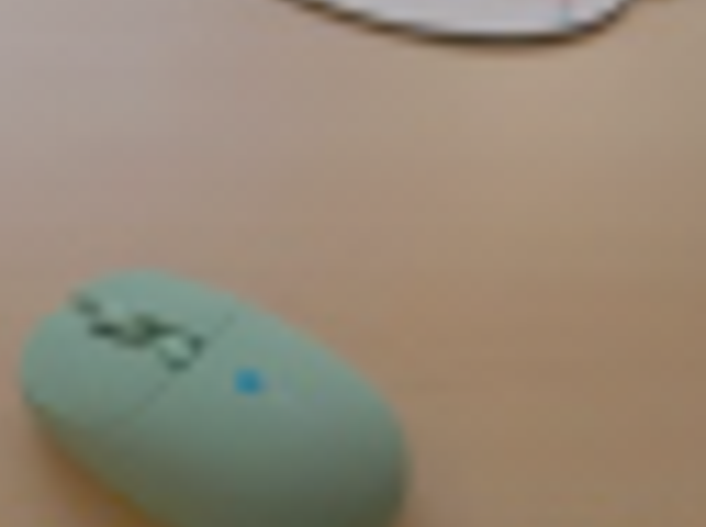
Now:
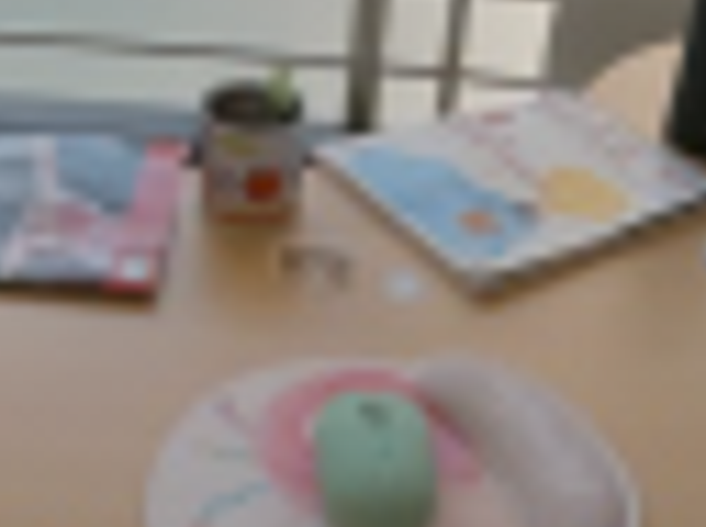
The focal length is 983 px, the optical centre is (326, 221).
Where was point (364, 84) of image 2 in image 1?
out of view
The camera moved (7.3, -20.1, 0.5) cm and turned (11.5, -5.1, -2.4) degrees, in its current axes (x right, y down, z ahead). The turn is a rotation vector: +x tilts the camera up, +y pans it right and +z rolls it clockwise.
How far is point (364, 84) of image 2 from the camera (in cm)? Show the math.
In image 1: out of view, so can't triangulate
Depth by eye ~ 210.7 cm
